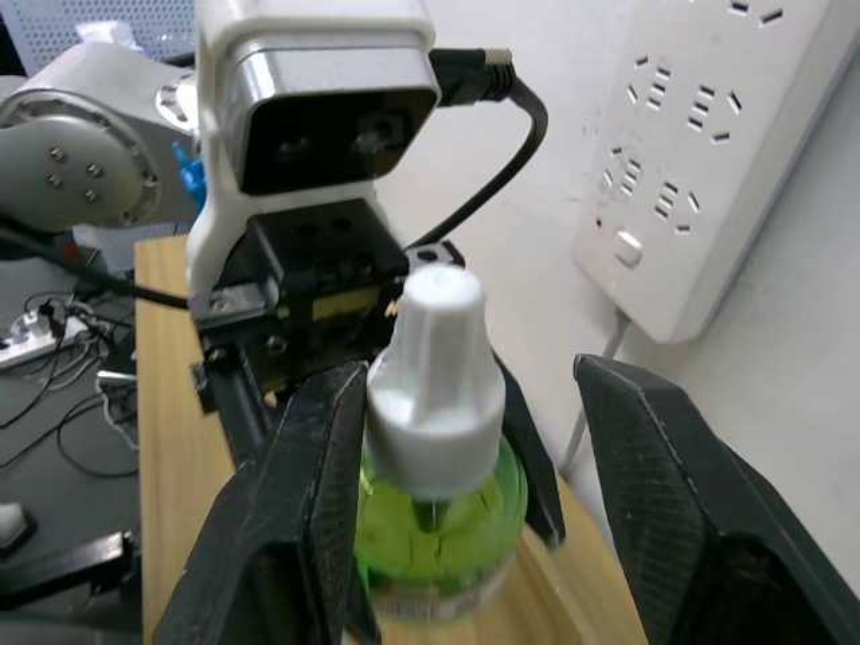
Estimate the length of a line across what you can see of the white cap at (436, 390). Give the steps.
Real size ≈ 4.5 cm
Endpoints: (436, 265), (436, 500)
Size in pixels = 500 - 265 = 235 px
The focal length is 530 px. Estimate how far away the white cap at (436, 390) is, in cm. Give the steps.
Depth = focal length * real size / size in pixels = 530 * 4.5 / 235 = 10.1 cm
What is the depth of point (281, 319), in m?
0.142
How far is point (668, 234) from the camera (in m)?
0.261
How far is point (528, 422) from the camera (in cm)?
14.6
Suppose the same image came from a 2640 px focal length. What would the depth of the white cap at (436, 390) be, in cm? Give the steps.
Depth = focal length * real size / size in pixels = 2640 * 4.5 / 235 = 50.6 cm
